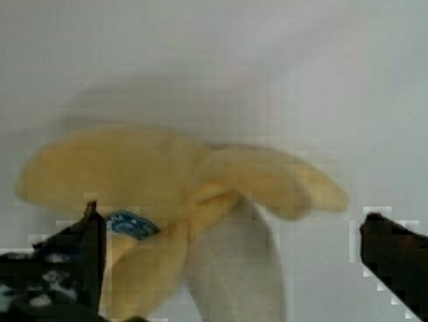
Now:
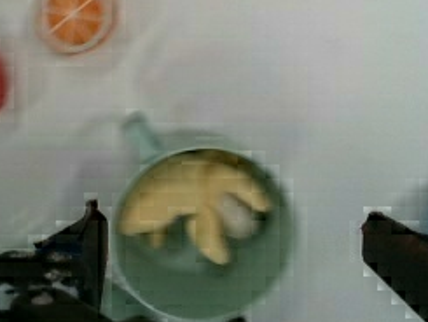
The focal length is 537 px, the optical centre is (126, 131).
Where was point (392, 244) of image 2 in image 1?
on the gripper
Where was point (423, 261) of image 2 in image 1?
on the gripper
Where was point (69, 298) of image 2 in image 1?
on the gripper
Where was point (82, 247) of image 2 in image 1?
on the gripper
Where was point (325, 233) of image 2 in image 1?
out of view
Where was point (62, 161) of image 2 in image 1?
out of view
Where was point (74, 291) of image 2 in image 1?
on the gripper
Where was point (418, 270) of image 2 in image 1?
on the gripper
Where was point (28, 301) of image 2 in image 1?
on the gripper
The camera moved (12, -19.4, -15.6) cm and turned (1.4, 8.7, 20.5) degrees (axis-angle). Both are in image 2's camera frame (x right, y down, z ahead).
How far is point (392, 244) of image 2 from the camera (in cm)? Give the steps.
In image 1: it moves with the camera, so can't triangulate
Estimated depth ≈ 14.9 cm
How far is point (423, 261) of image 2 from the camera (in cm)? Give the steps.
In image 1: it moves with the camera, so can't triangulate
Estimated depth ≈ 13.7 cm
